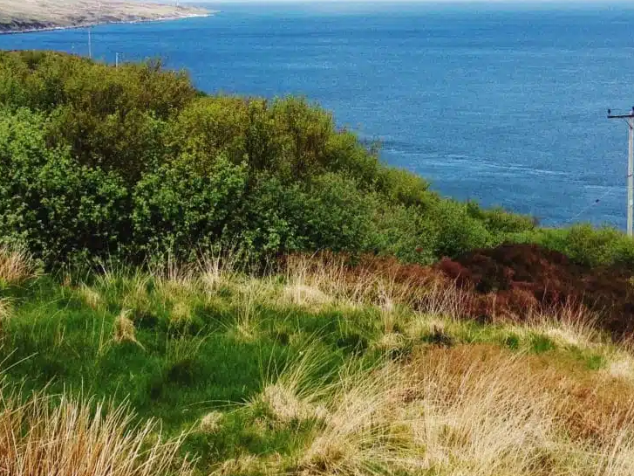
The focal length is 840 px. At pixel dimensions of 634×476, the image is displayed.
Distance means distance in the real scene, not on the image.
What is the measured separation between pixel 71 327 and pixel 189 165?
650 cm

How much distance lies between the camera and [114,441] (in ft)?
16.7

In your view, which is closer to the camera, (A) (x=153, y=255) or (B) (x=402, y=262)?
(A) (x=153, y=255)

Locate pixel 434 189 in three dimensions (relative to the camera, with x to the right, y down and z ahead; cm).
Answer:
(861, -357, 6049)

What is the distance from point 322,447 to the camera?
6.15 meters

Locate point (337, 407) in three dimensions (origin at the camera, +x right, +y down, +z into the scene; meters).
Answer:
(0.18, 1.36, 6.83)

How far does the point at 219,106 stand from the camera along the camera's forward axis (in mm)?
19893

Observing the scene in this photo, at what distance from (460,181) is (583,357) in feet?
181

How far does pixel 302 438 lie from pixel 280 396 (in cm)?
62

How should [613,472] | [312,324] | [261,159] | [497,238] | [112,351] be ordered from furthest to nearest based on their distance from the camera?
[497,238] > [261,159] > [312,324] > [112,351] > [613,472]

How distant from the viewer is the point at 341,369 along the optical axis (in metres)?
7.90

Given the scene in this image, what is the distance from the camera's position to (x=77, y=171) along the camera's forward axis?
1340 cm

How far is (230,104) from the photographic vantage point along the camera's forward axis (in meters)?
20.4

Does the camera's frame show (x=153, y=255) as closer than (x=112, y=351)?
No

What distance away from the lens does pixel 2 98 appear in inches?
903

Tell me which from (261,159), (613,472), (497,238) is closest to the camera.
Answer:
(613,472)

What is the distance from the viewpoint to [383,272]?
42.9 ft

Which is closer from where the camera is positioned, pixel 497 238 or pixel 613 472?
pixel 613 472

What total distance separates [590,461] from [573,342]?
14.6ft

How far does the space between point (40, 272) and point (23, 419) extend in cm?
543

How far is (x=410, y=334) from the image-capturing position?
9.40 meters

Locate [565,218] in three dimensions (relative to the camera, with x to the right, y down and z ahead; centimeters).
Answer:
(1703, -131, 5620)

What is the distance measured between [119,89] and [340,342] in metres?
14.3
